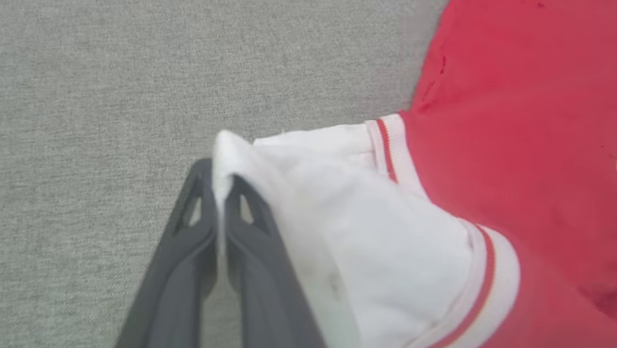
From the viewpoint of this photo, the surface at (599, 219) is 19.8 cm away.
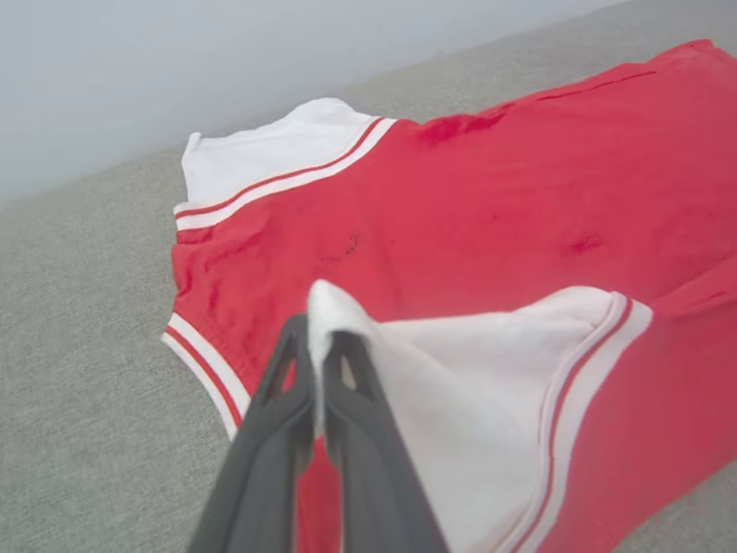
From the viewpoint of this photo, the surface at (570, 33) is 46.4 cm away.
